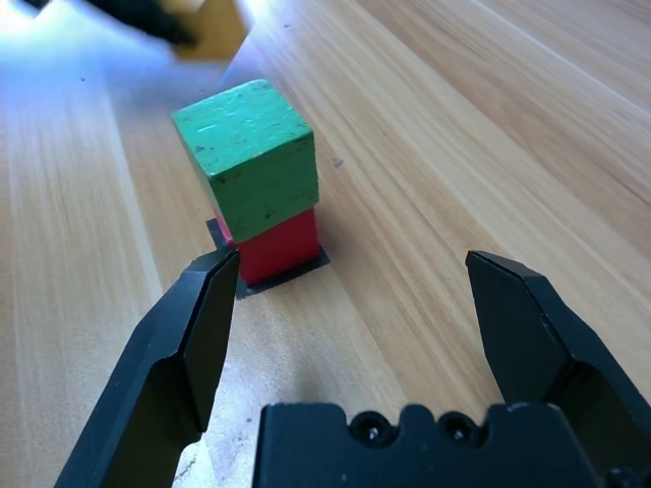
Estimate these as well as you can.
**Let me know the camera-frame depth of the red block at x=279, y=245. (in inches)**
7.1 in.

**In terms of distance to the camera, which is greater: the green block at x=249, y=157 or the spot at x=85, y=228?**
The spot at x=85, y=228.

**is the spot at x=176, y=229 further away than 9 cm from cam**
Yes.

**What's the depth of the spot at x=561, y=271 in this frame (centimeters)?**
19.2 cm.

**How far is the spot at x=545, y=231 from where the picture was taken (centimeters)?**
20.5 cm.

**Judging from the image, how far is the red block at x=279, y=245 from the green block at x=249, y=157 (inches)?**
2.2 in.

